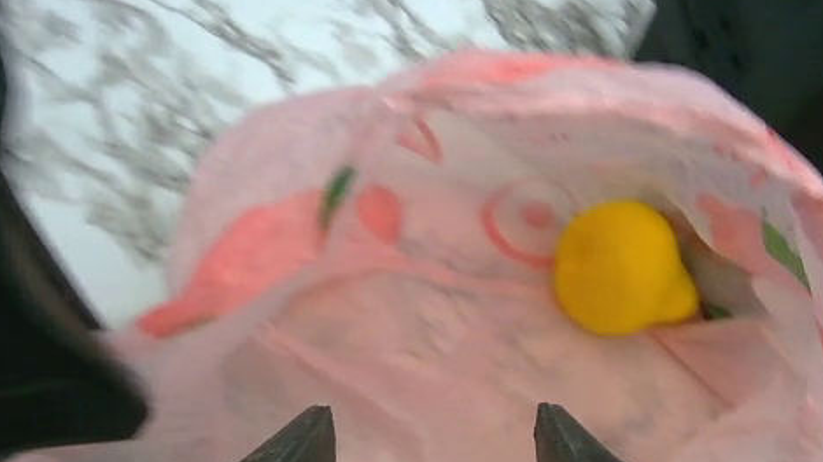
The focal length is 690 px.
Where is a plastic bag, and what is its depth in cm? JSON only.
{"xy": [408, 315], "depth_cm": 40.3}
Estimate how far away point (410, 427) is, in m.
0.378
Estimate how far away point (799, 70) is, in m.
0.298
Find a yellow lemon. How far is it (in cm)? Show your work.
Location: (622, 280)
Edges: (597, 205), (638, 330)
Span in the image = √((638 − 597)² + (330 − 205)²) = 132 px
True span ≈ 7.5 cm
Depth = focal length × true span ÷ span in the image = 690 × 7.5 ÷ 132 = 39.2 cm
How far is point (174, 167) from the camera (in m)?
0.413
